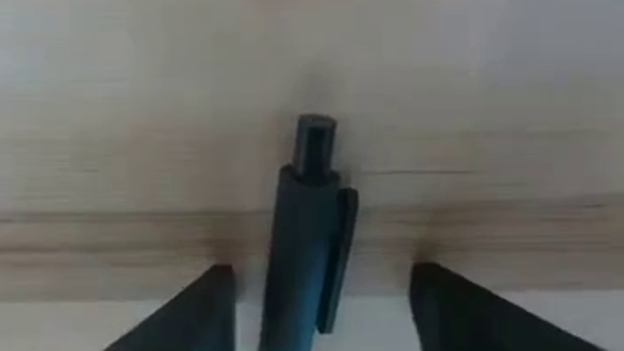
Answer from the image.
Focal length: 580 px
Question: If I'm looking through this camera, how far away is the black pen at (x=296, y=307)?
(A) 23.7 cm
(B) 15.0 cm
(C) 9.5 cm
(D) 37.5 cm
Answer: C

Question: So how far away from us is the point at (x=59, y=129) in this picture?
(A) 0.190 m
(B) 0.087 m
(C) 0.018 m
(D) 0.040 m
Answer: B

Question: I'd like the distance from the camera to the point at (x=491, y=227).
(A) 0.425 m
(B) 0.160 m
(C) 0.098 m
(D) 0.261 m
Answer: C

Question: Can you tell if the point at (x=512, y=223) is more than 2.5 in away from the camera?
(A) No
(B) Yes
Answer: B

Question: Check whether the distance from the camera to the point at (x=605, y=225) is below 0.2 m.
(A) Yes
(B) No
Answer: A

